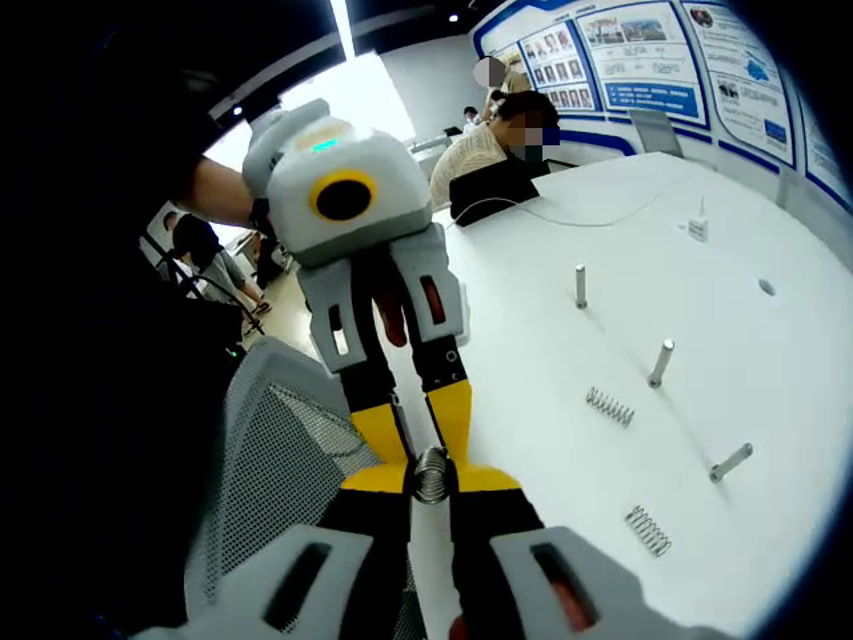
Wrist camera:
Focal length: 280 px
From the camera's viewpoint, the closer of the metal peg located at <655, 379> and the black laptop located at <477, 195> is the metal peg.
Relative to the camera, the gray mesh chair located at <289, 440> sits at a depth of 0.23 metres.
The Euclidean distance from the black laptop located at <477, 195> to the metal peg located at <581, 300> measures 0.38 metres.
